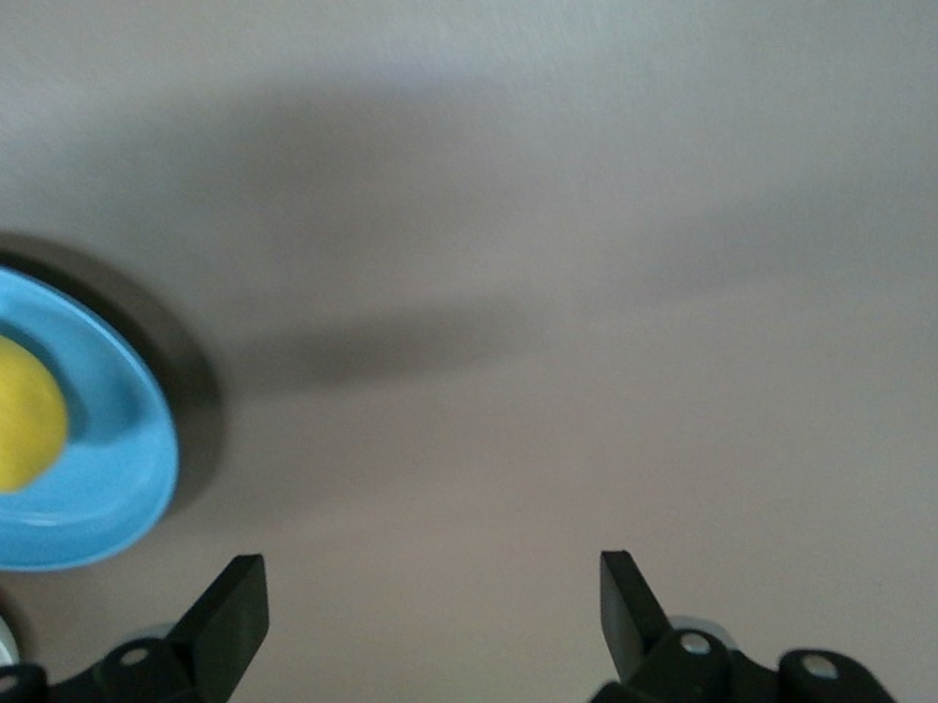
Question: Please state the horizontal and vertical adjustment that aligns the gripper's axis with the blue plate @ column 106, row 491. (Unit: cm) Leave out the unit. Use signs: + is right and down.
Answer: (-20.9, 4.4)

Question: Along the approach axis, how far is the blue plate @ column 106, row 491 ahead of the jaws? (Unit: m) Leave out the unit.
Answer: 0.174

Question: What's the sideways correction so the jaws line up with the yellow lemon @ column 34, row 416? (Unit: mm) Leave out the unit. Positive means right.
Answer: -203

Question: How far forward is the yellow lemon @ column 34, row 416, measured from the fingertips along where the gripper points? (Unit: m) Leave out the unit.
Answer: 0.117

